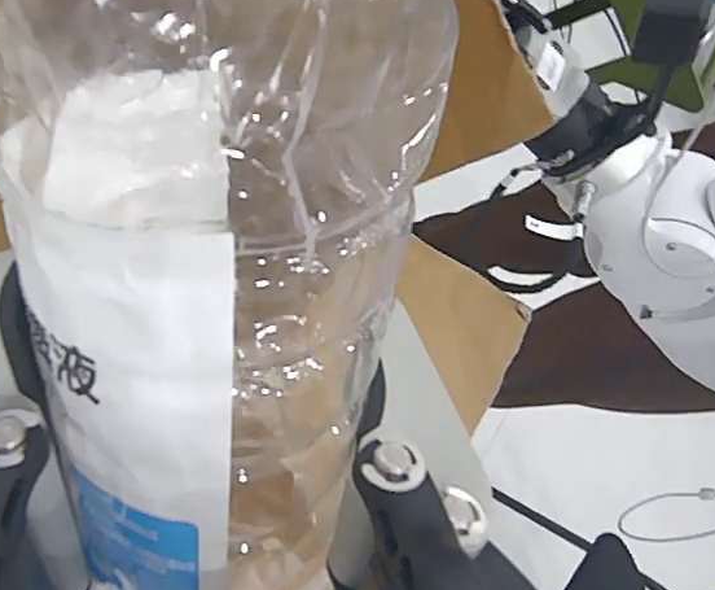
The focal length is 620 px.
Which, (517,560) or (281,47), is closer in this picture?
(281,47)

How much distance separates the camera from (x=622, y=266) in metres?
0.481

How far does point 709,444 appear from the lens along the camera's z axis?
2933 millimetres

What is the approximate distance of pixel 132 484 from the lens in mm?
86

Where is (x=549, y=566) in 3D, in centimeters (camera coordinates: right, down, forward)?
(59.4, 84.7, 207.2)

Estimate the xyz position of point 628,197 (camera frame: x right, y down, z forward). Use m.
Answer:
(0.175, -0.064, 0.455)

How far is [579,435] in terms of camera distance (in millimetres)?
2277

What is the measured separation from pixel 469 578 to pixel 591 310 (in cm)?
90.6

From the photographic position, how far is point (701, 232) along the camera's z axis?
1.501 feet

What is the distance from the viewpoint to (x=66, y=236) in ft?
0.228

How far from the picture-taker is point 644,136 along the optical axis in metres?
0.442

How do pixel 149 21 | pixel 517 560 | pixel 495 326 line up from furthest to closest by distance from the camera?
pixel 517 560, pixel 495 326, pixel 149 21

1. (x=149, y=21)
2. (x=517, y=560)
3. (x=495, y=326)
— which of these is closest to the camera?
(x=149, y=21)

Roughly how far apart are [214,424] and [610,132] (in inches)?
16.68

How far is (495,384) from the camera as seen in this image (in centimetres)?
39.4

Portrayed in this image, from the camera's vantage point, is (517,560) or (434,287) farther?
(517,560)

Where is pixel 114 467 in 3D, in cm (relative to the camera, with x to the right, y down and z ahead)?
(-3.5, 2.5, 8.5)

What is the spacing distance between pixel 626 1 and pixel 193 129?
89.1cm

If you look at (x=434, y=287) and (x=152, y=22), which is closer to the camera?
(x=152, y=22)

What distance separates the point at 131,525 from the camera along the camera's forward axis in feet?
0.296

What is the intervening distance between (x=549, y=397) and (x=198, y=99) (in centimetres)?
99.4

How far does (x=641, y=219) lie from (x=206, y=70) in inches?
17.39

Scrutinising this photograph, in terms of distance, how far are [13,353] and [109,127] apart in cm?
5.1
